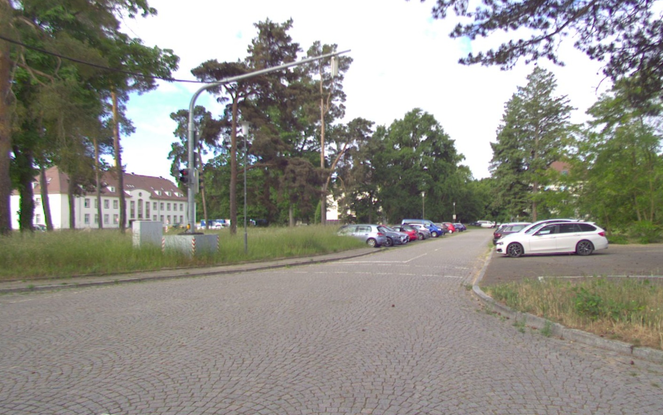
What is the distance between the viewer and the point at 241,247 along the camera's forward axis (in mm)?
18980

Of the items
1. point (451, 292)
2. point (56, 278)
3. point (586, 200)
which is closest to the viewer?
point (451, 292)

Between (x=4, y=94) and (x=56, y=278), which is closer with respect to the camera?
(x=56, y=278)

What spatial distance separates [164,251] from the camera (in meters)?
16.8

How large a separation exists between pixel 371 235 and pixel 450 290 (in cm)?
1857

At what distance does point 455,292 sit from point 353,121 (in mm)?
71119

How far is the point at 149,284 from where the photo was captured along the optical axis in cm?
1354

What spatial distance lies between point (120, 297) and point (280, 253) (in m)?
9.82

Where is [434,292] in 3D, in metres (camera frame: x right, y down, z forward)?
(2.36, 1.88, 10.54)

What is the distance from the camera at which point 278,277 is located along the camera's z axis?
47.4 feet

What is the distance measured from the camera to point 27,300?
11.5 meters

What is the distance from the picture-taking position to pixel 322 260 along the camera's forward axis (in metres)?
20.3

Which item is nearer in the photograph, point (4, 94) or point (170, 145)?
point (4, 94)

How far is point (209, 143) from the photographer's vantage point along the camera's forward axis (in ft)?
119

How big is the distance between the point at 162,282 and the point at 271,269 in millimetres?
3944

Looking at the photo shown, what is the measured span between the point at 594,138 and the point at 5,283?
28416mm

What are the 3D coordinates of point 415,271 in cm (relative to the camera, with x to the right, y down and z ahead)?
(275, 204, 1519)

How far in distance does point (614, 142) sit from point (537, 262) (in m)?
11.5

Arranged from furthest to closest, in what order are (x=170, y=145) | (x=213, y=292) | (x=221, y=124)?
1. (x=170, y=145)
2. (x=221, y=124)
3. (x=213, y=292)

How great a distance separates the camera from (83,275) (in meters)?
14.7

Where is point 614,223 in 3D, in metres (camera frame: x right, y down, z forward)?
(17.52, 0.96, 27.82)

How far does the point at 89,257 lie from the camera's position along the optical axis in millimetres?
15509

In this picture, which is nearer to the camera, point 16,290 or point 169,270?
point 16,290
